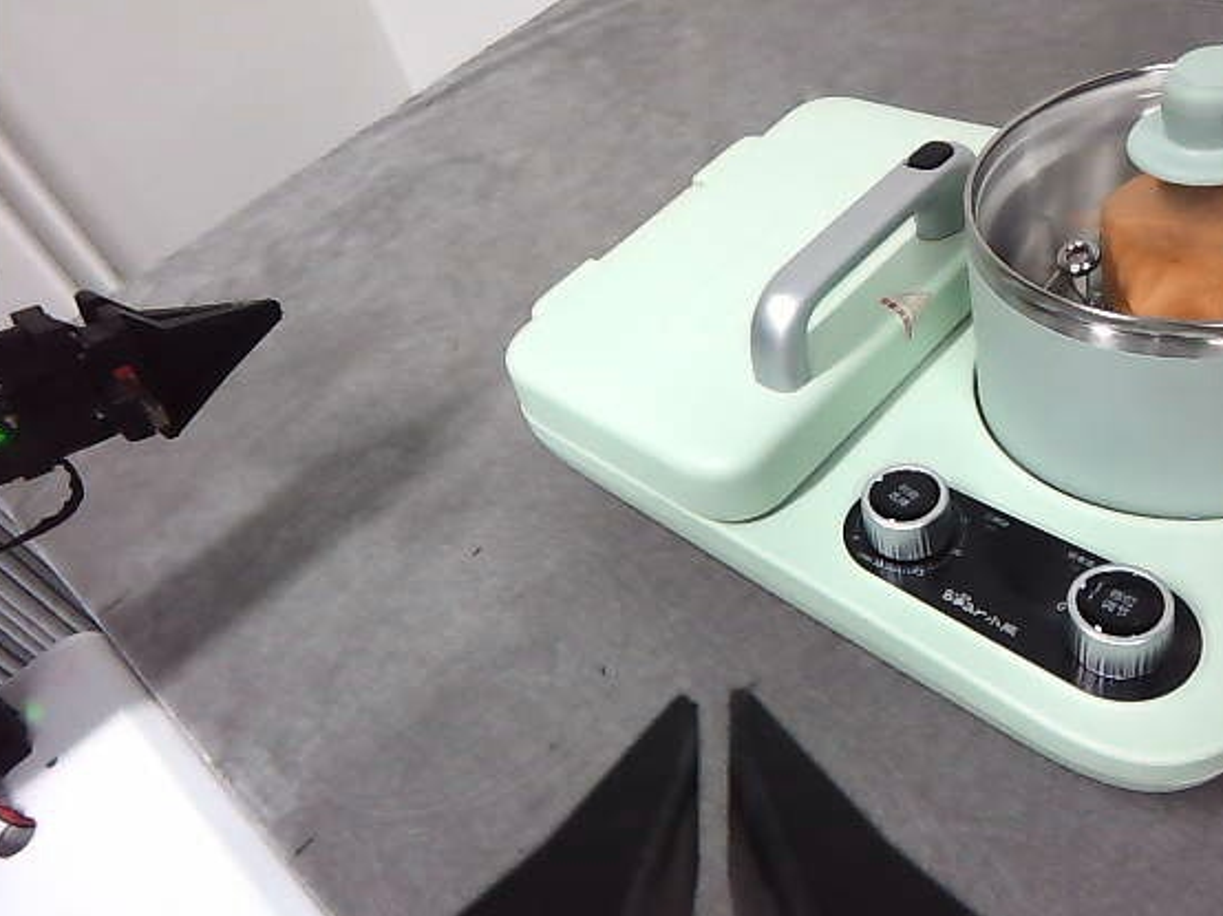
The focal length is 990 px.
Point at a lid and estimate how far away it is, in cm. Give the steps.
Location: (1188, 122)
Edges: (1182, 58), (1182, 354)
Size in pixels = 354 - 58 = 296 px
Real size: about 9.6 cm
Depth = focal length * real size / size in pixels = 990 * 9.6 / 296 = 32.1 cm
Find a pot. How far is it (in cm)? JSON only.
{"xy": [1149, 416], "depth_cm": 33.0}
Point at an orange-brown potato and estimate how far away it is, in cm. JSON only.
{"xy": [1179, 248], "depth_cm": 33.7}
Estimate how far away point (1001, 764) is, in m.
0.38
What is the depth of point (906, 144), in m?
0.50
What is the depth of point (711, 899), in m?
0.37
